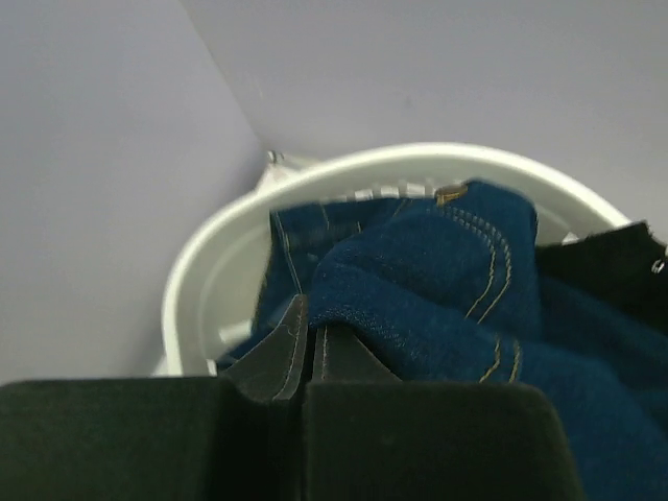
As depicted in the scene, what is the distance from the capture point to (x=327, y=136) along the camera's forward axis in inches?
18.61

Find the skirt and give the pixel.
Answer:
(438,282)

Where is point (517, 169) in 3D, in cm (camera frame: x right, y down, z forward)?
(12.6, -6.0, 28.3)

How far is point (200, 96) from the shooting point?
435mm

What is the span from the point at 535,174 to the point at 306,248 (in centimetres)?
17.0

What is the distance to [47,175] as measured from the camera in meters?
0.32

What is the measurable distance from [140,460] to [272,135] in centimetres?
52.1

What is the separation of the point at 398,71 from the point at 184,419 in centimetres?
36.1

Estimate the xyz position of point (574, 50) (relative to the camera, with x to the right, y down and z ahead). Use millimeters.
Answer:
(156, -135, 266)

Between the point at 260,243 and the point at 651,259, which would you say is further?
the point at 260,243

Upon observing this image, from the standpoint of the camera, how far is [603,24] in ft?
0.80

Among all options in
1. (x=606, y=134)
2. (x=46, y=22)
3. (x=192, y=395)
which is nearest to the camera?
(x=192, y=395)

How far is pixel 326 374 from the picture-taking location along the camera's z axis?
8.0cm

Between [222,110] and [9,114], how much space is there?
0.22 m

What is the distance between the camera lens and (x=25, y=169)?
0.30m

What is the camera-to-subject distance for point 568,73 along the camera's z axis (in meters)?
0.28

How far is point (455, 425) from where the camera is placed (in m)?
0.03

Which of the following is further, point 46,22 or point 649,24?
point 46,22
